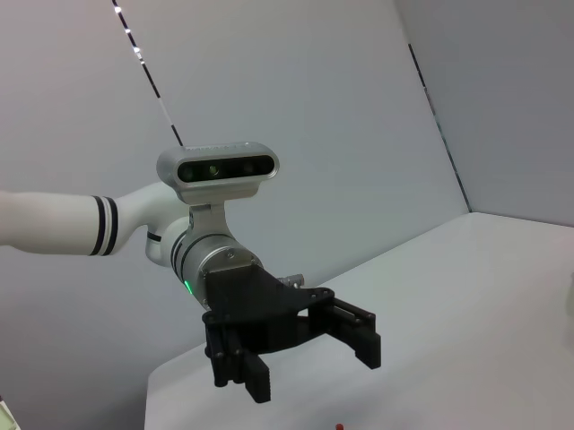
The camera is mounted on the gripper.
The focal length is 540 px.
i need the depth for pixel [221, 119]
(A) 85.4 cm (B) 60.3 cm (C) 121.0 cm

(A)

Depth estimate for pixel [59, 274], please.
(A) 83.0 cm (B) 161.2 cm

(A)

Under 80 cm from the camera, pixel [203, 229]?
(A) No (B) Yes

(B)

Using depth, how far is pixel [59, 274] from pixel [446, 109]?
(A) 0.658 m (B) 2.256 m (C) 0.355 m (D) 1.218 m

(A)

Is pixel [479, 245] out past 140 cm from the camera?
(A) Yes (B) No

(B)

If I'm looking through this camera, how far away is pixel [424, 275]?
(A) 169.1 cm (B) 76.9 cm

(B)

